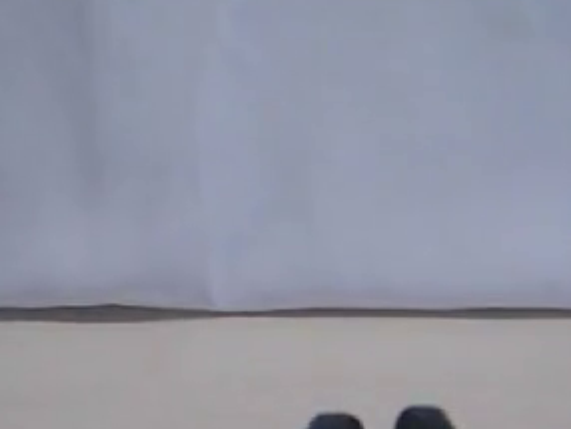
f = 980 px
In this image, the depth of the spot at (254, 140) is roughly 25.8 inches.
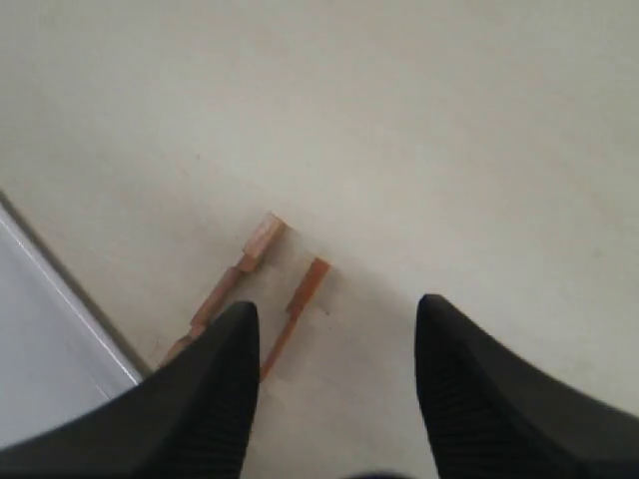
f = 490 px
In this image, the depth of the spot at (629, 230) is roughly 8.3 inches.
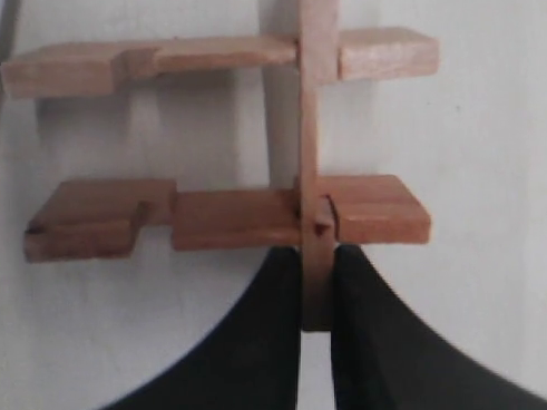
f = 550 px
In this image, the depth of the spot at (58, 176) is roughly 4.8 inches.
